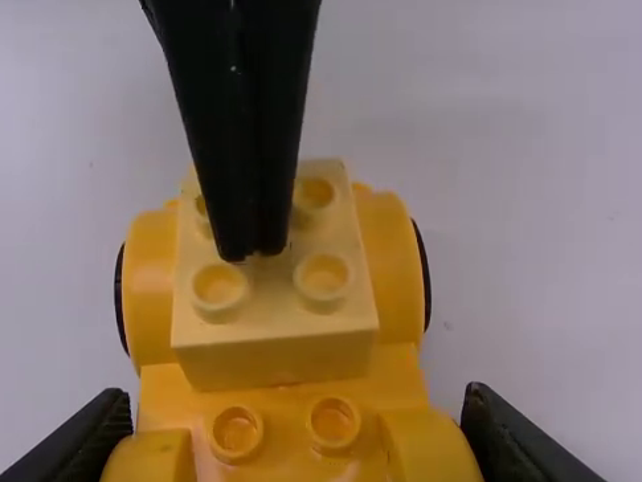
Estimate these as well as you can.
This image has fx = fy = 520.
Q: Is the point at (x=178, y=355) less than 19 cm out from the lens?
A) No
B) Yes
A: B
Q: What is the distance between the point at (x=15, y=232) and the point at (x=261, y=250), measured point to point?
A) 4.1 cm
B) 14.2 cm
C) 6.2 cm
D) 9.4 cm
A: D
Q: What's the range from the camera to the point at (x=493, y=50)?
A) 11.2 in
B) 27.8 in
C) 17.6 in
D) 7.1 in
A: D
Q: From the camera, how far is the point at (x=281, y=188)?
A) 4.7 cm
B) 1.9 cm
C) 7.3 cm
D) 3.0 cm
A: C
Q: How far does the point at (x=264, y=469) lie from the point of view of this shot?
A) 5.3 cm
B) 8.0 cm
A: B
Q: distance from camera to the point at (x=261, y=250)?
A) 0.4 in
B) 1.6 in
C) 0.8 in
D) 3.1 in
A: D
